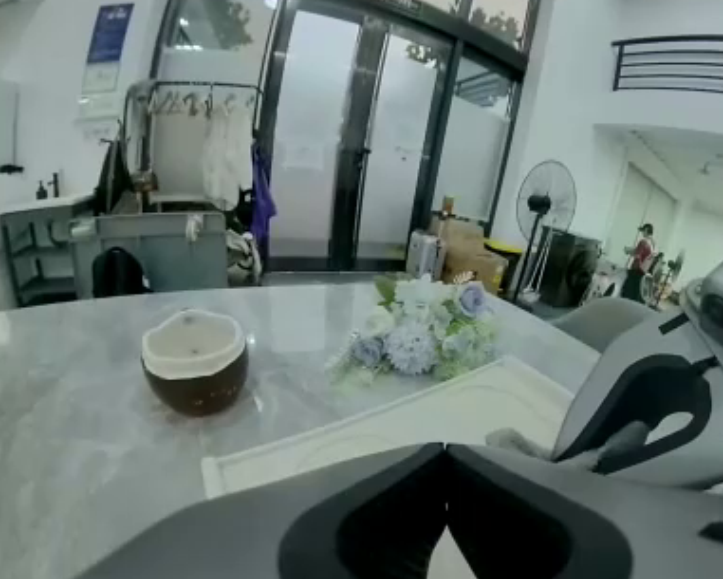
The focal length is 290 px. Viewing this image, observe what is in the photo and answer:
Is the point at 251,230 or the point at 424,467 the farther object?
the point at 251,230

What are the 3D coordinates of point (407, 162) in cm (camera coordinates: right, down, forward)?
(40.0, -124.9, 267.5)

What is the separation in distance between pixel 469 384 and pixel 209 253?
2.056m

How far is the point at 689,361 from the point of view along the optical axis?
7.4 centimetres

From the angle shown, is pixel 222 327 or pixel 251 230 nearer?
pixel 222 327

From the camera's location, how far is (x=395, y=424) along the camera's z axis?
17.1 cm

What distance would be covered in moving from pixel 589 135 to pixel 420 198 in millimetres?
2369

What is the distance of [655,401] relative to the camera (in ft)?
0.305

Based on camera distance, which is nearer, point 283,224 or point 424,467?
point 424,467

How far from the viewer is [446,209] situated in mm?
2577

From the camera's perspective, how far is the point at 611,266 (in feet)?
9.161

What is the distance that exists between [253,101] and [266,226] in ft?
3.180

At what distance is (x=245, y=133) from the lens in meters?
1.992

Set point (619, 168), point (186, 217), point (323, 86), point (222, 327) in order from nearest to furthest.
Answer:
point (222, 327) → point (186, 217) → point (323, 86) → point (619, 168)

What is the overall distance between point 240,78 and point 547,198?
2.899 m

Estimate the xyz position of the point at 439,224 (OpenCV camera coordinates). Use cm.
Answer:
(68.8, -59.9, 251.7)

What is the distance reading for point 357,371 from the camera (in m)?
0.333

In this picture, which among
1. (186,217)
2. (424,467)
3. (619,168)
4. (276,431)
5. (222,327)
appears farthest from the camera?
(619,168)

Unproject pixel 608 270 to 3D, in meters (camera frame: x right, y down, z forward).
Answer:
(3.122, -0.295, 2.801)

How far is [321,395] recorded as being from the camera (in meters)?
0.297

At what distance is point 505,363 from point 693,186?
5868 mm

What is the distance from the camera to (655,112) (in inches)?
72.68

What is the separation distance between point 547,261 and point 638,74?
9.217 feet
